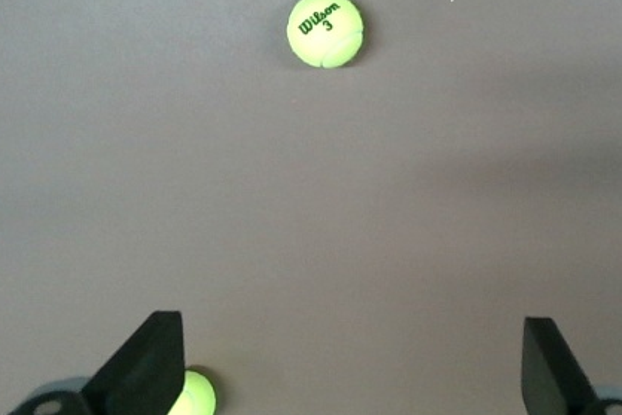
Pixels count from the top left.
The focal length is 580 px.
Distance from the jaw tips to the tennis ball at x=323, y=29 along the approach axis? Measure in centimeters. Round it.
~35cm.
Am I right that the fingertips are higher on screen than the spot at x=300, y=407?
Yes.
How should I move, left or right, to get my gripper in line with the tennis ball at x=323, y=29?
Left.
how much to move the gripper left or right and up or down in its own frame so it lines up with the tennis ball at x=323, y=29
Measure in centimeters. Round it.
5cm left, then 12cm up.
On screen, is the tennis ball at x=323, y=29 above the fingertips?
Yes.
